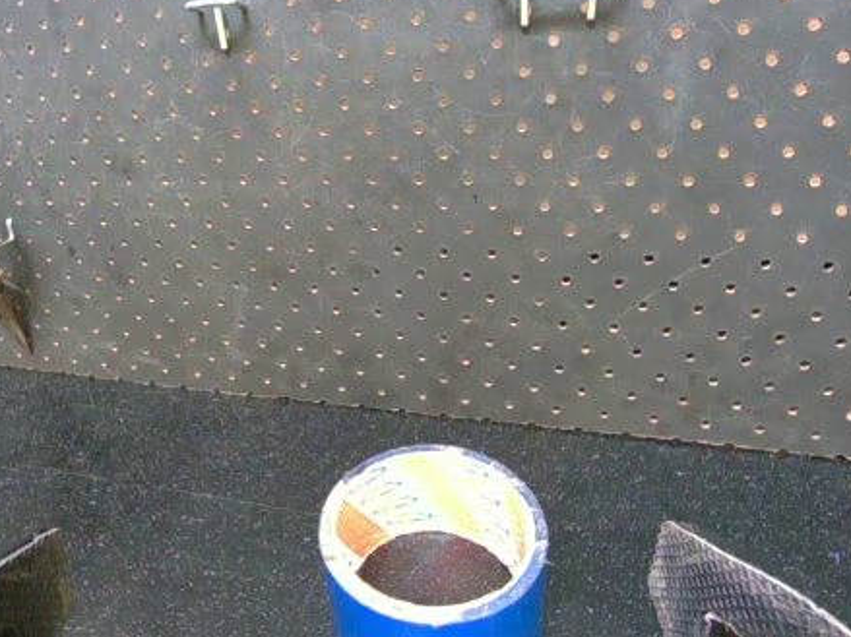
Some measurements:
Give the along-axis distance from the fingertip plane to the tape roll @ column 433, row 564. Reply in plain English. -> For the fingertips to be even with the tape roll @ column 433, row 564, the arm must advance 13.7 centimetres.
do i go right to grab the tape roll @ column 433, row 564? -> Yes
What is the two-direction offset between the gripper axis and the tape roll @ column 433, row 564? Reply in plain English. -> In the tool frame, pointing the fingers straight at the tape roll @ column 433, row 564 calls for a shift of 3.0 centimetres to the right and 15.6 centimetres down.
